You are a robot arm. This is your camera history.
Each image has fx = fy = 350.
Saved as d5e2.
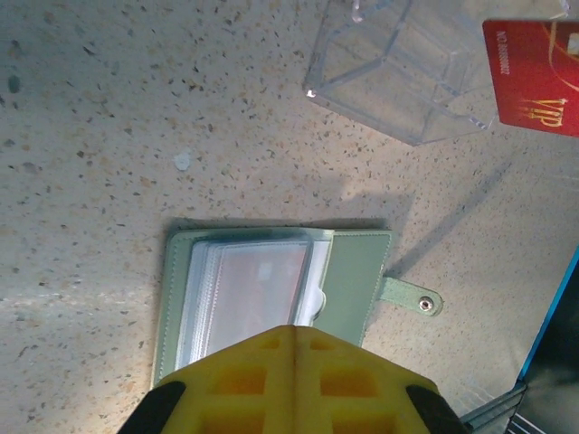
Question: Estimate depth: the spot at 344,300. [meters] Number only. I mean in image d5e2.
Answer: 0.245

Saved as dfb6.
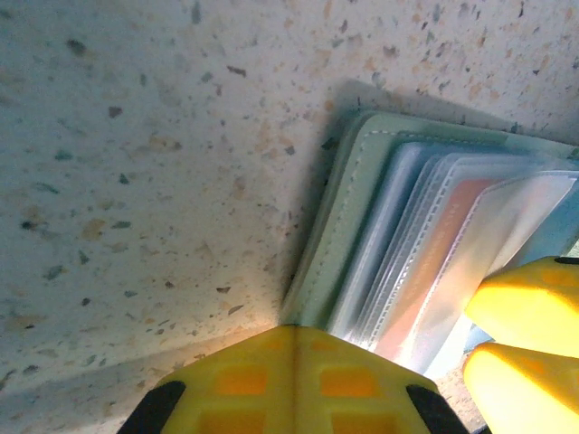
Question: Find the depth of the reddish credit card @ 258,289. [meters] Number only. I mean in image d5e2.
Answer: 0.191

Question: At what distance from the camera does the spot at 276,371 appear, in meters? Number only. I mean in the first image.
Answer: 0.069

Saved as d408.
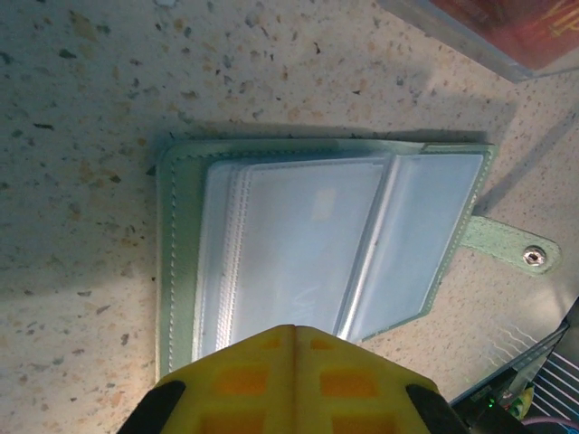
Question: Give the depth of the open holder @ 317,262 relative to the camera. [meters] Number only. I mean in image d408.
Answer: 0.123

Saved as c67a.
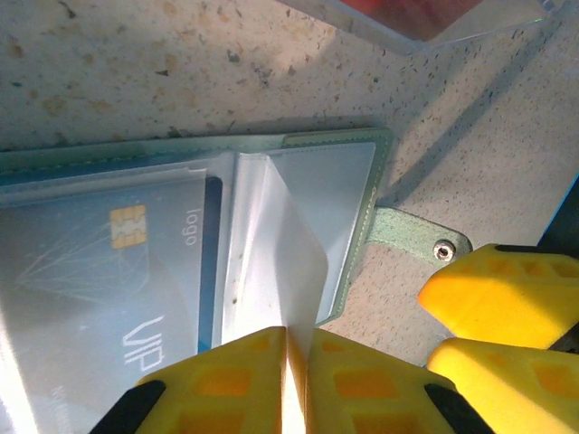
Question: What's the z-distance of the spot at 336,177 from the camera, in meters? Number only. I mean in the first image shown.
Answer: 0.213

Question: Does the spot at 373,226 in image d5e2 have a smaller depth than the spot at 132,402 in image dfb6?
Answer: no

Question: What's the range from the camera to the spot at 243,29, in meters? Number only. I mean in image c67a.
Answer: 0.093

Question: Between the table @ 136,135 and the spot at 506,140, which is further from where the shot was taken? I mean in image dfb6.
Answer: spot at 506,140

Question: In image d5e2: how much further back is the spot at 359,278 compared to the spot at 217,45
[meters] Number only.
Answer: 0.094

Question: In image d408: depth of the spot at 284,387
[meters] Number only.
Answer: 0.063

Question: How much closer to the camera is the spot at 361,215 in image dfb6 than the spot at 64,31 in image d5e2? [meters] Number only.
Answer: 0.044

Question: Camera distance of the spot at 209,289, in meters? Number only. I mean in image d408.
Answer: 0.103

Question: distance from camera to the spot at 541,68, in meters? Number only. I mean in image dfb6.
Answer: 0.094

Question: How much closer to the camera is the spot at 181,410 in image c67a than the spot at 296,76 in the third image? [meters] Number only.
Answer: 0.041

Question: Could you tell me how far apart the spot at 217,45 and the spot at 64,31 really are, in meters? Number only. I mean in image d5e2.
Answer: 0.056

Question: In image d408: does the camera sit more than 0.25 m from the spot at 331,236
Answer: no

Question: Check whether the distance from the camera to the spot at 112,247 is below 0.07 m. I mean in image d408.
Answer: no

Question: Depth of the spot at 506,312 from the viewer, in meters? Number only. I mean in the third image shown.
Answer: 0.341

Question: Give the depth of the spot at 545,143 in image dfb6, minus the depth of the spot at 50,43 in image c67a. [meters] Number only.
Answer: 0.041

